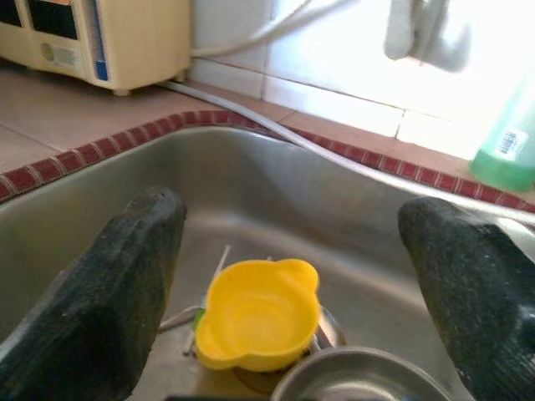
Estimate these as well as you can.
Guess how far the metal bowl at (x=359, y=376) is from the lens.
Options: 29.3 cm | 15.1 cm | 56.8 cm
29.3 cm
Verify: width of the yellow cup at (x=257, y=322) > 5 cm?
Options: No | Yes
Yes
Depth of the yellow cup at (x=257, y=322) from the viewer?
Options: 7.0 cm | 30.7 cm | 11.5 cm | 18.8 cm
30.7 cm
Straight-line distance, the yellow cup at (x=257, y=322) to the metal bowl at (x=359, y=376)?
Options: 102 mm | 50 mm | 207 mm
102 mm
